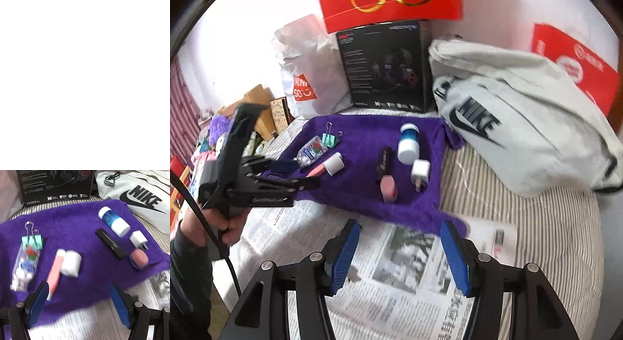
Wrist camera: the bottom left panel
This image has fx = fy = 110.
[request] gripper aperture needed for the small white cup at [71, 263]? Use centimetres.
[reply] 2.8 centimetres
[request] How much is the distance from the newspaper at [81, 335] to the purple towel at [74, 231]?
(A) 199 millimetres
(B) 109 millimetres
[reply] A
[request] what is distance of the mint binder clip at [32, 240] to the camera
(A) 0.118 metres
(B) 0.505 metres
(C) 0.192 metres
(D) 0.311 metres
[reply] C
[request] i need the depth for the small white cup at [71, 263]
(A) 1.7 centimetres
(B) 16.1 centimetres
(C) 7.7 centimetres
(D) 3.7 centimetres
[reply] B
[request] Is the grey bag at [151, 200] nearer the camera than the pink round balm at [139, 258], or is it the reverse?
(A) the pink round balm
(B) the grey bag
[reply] A
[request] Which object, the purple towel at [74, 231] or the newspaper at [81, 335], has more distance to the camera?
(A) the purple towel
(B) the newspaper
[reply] A
